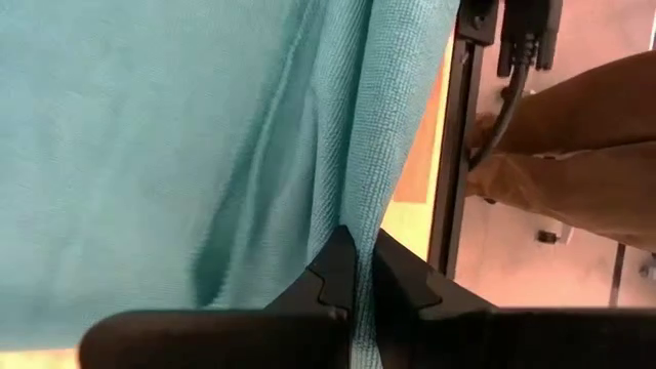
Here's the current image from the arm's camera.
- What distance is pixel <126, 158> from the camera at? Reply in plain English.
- The depth is 0.116 m.
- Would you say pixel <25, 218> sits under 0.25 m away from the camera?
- Yes.
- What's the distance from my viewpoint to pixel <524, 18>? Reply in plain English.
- Close to 0.145 m.
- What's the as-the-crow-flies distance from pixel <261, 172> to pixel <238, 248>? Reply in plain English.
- My estimate is 0.033 m.
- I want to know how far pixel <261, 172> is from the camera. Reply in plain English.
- 0.135 m or so.
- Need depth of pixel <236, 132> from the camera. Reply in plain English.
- Somewhere near 0.129 m.
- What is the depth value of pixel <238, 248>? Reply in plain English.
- 0.136 m.
